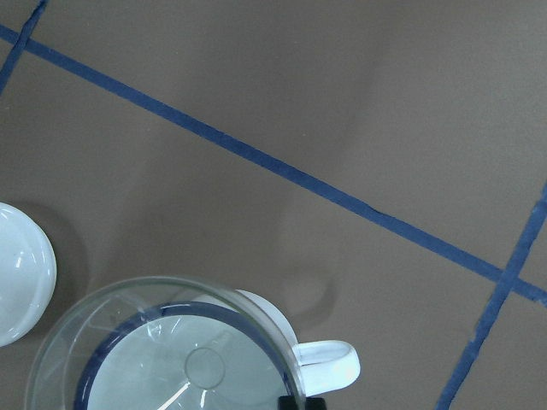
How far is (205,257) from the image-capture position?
28.5 centimetres

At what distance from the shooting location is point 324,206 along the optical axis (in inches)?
10.94

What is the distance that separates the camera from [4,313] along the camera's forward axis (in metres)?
0.288

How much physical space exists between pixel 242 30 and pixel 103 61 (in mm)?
108

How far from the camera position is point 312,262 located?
277mm

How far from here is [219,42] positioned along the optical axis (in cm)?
29.1

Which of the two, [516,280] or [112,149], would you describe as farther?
[112,149]

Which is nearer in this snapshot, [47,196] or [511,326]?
[511,326]

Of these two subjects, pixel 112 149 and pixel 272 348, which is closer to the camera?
pixel 272 348

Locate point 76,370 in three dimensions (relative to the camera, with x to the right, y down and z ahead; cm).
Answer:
(-10.6, 8.8, 21.4)

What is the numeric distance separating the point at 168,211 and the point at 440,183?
0.630ft

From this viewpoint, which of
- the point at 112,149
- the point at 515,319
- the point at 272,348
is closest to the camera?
the point at 272,348

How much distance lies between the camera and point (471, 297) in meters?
0.265

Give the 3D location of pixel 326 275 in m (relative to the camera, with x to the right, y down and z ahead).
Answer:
(0.037, 0.048, 0.275)

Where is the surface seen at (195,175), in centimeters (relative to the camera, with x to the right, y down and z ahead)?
(-5.7, -2.3, 28.8)

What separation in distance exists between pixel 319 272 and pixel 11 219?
0.227 m

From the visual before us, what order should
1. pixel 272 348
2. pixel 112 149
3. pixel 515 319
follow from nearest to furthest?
pixel 272 348, pixel 515 319, pixel 112 149

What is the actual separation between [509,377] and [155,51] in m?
0.336

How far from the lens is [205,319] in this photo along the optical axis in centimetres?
20.6

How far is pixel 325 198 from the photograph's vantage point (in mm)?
278

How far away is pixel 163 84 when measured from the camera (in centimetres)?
29.4

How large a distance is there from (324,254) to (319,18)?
16.9 cm

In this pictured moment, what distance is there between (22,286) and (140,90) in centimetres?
16.7
